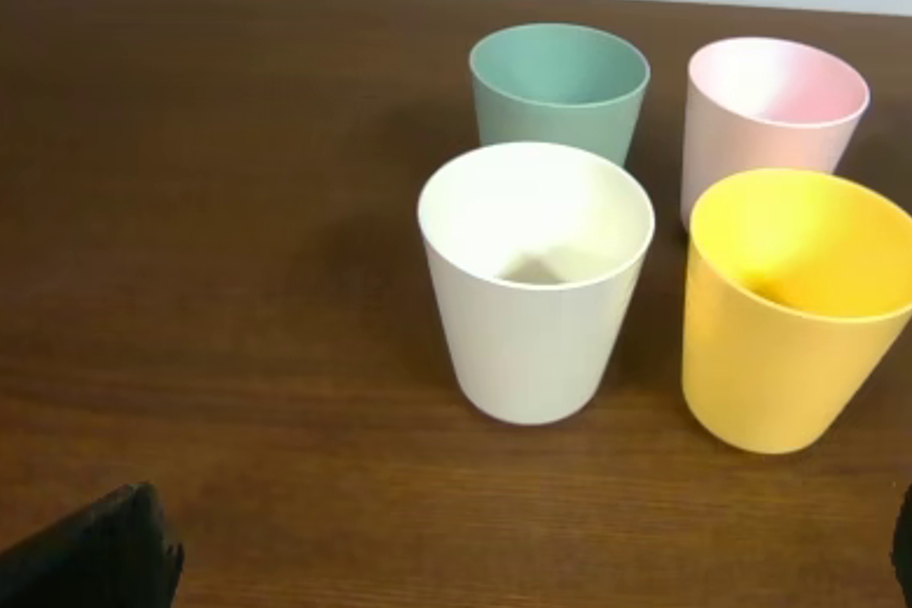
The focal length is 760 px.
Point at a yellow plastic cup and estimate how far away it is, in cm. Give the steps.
Position in the image: (812, 258)
Edges: (694, 412), (857, 186)
Apparent span = √((857 − 694)² + (412 − 186)²) = 279 px
Actual span ≈ 10.0 cm
Distance from the camera = focal length × actual span ÷ apparent span = 760 × 10.0 ÷ 279 = 27.2 cm
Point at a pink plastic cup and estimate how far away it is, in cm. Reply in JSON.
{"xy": [777, 99], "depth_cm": 36.1}
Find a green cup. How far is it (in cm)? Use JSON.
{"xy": [557, 73], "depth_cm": 36.6}
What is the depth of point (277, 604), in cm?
23.4
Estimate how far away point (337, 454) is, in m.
0.276
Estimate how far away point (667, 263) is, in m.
0.363
